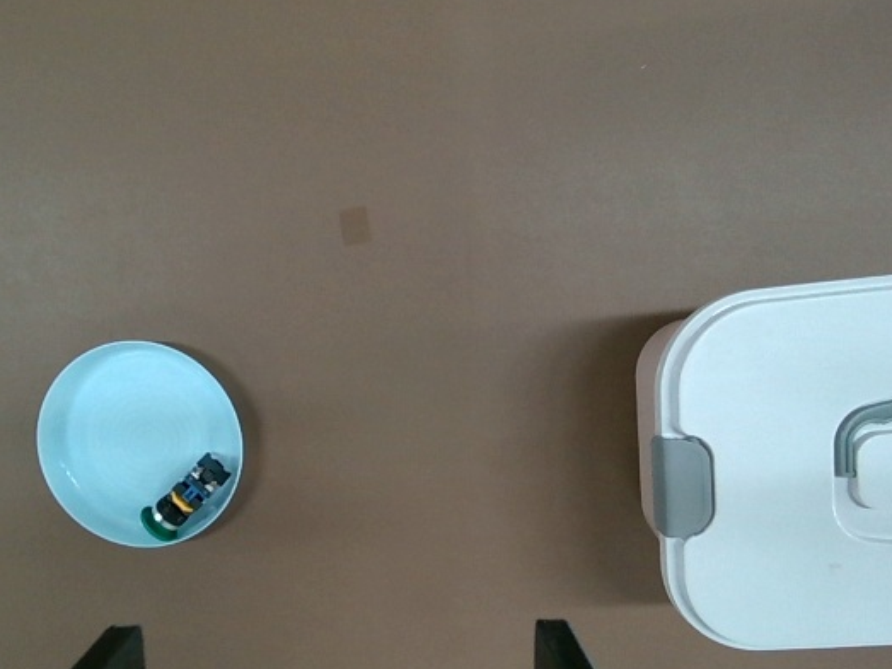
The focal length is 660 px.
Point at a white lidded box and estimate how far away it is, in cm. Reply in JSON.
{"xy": [788, 396], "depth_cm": 40.8}
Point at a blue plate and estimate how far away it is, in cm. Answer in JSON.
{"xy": [116, 427], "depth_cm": 59.3}
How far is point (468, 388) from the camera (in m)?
0.572
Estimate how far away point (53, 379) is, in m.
0.593
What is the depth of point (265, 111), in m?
0.553
